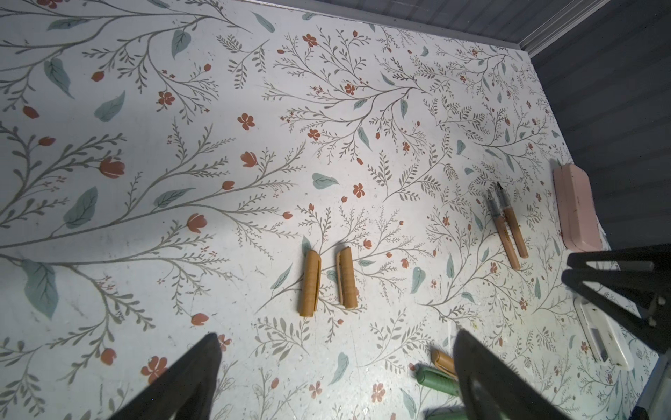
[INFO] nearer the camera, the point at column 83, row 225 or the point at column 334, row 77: The point at column 83, row 225.
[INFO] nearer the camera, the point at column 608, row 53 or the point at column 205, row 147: The point at column 205, row 147.
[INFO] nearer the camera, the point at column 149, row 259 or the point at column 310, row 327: The point at column 149, row 259.
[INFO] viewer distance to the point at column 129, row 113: 20 cm.
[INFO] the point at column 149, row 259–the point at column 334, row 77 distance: 27 cm.
